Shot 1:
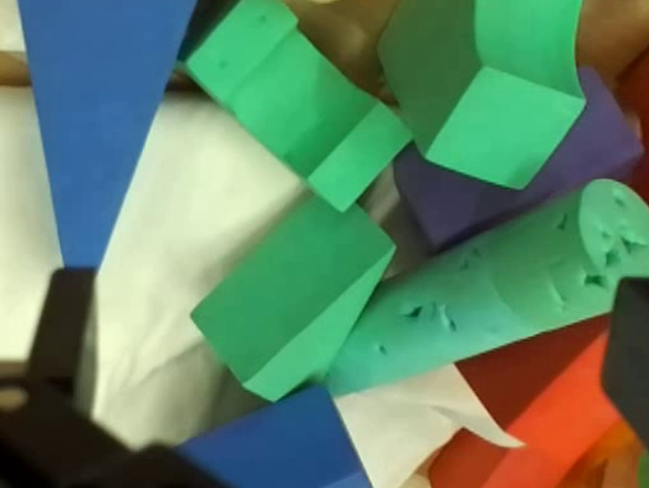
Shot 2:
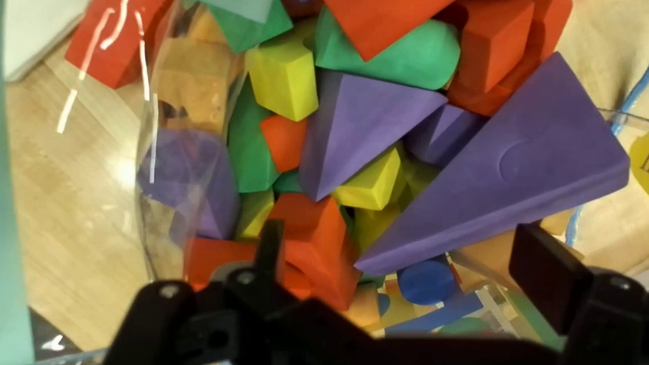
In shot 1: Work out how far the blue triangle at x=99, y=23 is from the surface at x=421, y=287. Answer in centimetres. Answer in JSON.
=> {"result_cm": 14.5}
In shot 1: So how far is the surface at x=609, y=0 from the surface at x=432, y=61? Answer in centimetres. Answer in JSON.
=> {"result_cm": 9.5}
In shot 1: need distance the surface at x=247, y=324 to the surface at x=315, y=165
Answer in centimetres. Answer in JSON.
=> {"result_cm": 6.7}
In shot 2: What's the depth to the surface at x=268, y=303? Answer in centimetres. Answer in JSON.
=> {"result_cm": 10.0}
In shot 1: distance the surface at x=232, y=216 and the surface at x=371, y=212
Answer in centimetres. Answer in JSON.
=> {"result_cm": 5.3}
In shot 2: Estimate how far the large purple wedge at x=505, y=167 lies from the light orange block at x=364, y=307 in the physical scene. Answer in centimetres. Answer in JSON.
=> {"result_cm": 14.0}
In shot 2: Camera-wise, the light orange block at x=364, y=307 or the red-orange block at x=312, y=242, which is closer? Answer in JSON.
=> {"result": "red-orange block"}
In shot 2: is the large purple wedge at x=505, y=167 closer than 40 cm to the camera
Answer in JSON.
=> {"result": true}
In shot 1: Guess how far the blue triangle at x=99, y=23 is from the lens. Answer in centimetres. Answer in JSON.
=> {"result_cm": 27.5}
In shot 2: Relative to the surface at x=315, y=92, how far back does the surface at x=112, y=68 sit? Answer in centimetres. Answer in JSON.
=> {"result_cm": 3.9}
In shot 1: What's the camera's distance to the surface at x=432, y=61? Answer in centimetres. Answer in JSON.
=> {"result_cm": 30.4}
